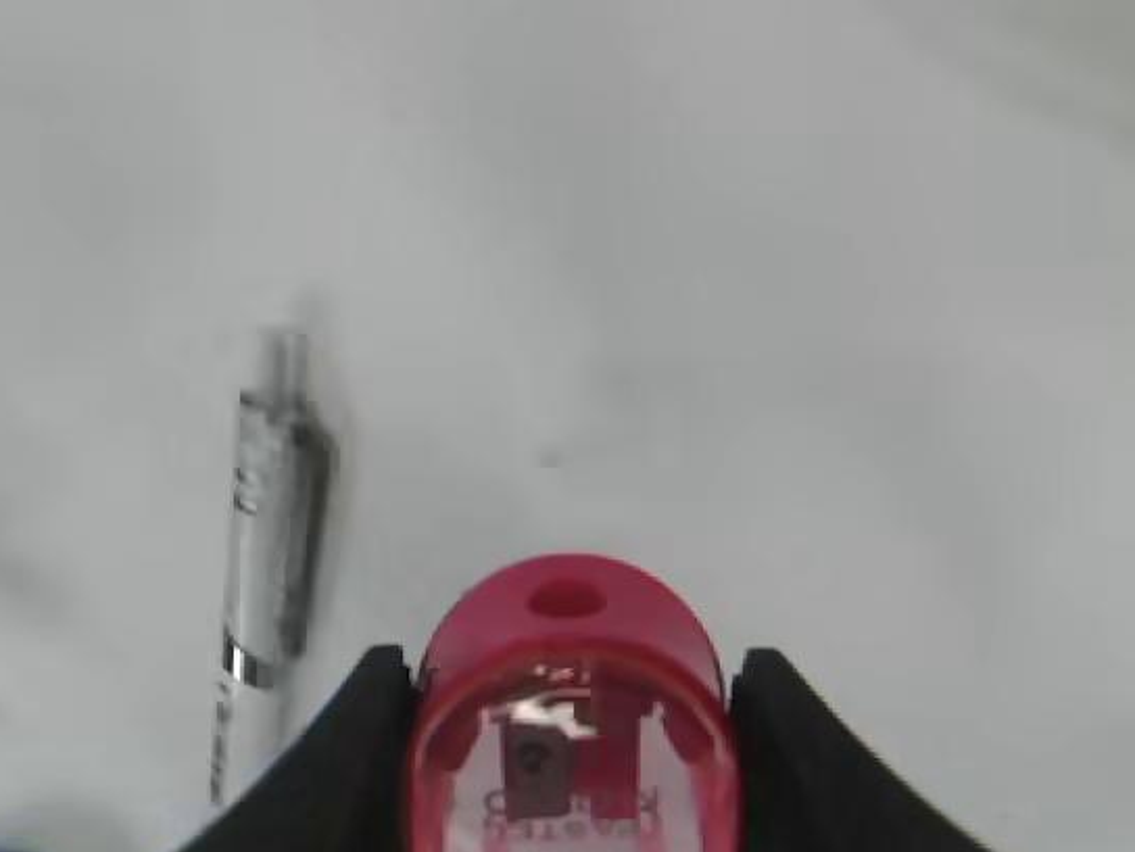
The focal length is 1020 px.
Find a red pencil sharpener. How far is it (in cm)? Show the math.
Pixel: (576, 784)
Endpoints: (414, 739), (731, 739)
Size in the image = 731 - 414 = 317 px
Actual size ≈ 3.1 cm
Distance from the camera = focal length × actual size / size in the image = 1020 × 3.1 / 317 = 10.0 cm
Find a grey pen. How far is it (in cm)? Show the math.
Pixel: (284, 450)
Endpoints: (228, 566), (313, 573)
Size in the image = √((313 - 228)² + (573 - 566)²) = 85 px
Actual size ≈ 1.5 cm
Distance from the camera = focal length × actual size / size in the image = 1020 × 1.5 / 85 = 18.0 cm
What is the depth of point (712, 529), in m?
0.19
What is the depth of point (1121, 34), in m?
0.16
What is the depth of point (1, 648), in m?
0.20
